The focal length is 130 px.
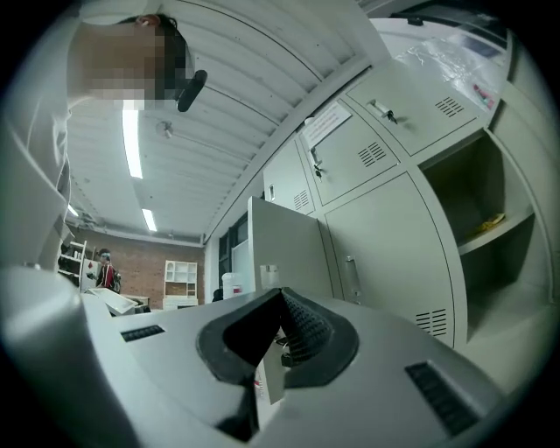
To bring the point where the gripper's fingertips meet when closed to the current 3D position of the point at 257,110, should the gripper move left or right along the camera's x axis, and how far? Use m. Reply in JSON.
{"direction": "left", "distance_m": 0.251}

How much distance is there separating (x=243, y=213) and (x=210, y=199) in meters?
0.783

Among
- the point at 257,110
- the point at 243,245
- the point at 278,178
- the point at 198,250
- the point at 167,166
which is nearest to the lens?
the point at 278,178

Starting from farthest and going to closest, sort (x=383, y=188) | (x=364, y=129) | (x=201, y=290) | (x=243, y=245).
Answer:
(x=201, y=290)
(x=243, y=245)
(x=364, y=129)
(x=383, y=188)

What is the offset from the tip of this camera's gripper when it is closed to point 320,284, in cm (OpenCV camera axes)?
(11.4, 11.1, 21.8)

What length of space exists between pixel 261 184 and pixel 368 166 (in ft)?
6.130

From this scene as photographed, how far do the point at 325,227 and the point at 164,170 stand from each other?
256.4 centimetres

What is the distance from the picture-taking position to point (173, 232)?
12.192 feet

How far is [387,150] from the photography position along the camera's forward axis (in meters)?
0.273

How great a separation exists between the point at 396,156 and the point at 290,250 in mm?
365

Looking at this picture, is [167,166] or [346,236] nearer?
[346,236]

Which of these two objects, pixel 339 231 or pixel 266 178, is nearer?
pixel 339 231

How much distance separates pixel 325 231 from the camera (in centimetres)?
39.9

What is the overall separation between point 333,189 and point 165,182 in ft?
9.113

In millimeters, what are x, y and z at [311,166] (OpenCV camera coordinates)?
(124, -222, 490)

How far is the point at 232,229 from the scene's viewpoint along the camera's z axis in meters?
3.304

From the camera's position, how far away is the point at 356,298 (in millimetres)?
285

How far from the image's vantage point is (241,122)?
1.335 meters

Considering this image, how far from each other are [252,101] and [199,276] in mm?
4700

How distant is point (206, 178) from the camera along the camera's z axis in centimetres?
206.1

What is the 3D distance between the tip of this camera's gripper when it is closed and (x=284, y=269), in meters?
0.166

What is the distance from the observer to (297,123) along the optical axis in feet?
4.223

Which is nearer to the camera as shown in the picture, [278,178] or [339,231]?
[339,231]

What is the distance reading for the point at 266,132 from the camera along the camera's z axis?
152.3cm

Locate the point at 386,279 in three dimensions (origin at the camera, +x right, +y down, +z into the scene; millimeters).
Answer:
(242, 129, 242)

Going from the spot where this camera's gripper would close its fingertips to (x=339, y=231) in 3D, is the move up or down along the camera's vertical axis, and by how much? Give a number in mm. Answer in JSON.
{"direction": "up", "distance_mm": 29}

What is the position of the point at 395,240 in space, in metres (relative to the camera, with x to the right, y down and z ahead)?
(0.260, 0.039, 0.244)
